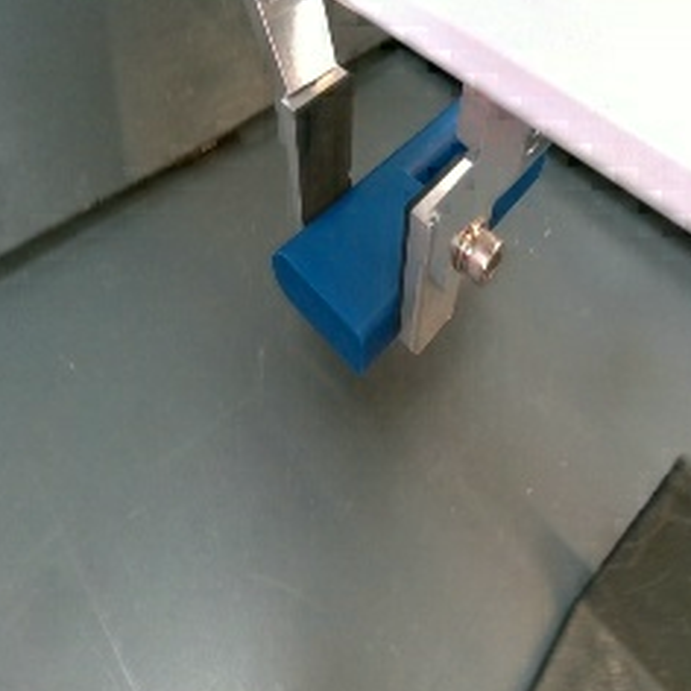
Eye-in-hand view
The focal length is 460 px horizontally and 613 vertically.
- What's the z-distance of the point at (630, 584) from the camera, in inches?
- about 4.8 inches
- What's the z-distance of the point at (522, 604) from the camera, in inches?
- about 5.3 inches
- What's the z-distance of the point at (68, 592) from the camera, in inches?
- about 5.1 inches
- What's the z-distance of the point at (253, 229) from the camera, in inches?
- about 8.0 inches
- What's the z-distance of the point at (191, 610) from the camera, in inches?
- about 5.1 inches
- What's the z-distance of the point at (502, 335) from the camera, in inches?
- about 7.2 inches
